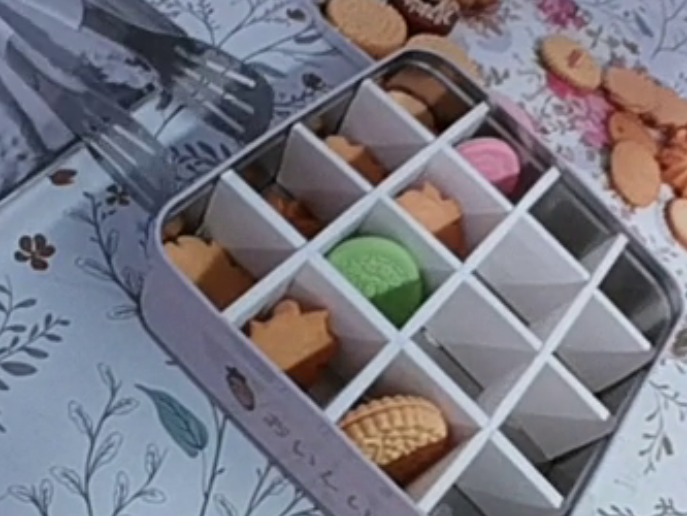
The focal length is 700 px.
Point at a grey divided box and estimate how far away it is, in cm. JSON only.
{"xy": [527, 287], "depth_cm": 30.9}
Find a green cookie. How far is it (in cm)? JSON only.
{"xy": [374, 263], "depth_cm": 27.2}
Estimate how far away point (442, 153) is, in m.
0.297
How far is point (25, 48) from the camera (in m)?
0.316
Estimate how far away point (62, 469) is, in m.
0.243
